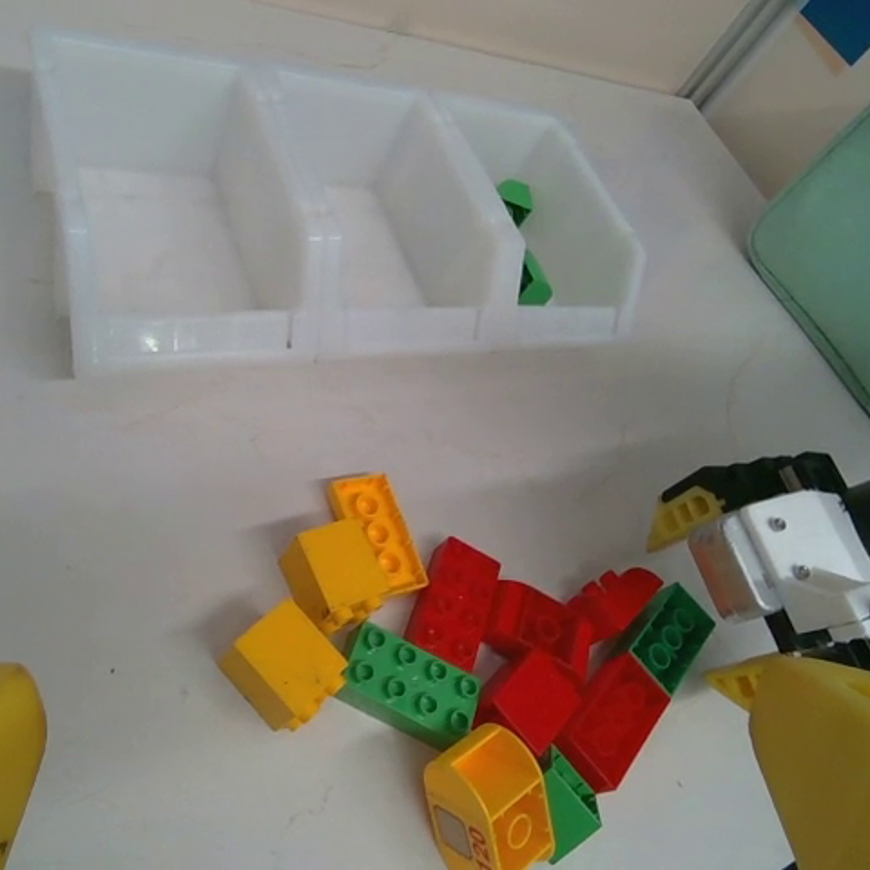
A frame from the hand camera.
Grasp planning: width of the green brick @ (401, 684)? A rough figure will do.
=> The green brick @ (401, 684): about 3 centimetres.
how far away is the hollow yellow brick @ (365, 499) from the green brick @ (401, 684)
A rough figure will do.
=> roughly 9 centimetres
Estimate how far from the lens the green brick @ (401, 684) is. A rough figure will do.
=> Close to 31 centimetres.
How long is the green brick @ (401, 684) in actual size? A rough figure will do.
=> 6 centimetres end to end.
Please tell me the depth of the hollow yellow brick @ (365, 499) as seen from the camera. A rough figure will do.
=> Approximately 37 centimetres.
